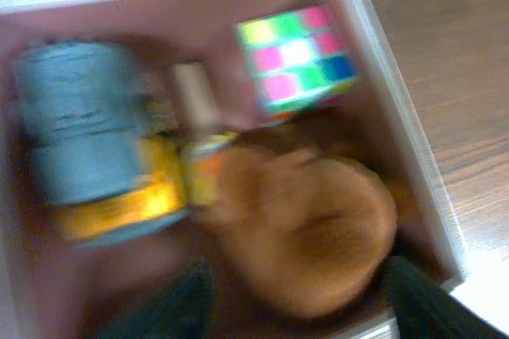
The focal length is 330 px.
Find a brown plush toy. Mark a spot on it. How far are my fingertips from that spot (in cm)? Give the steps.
Where the fingertips would meet: pixel (300, 275), depth ≈ 9.5 cm
Brown plush toy: pixel (305, 207), depth ≈ 16.6 cm
Forward = object depth - fingertip depth = 16.6 - 9.5 = 7.1 cm
Right of the fingertips ≈ 0.2 cm
Down from the fingertips ≈ -1.0 cm
Total distance = sqrt(forward^2 + right^2 + down^2) = sqrt(7.1^2 + 0.2^2 + (-1.0)^2) = 7.2 cm
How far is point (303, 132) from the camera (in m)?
0.251
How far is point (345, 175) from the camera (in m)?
0.171
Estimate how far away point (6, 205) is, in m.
0.137
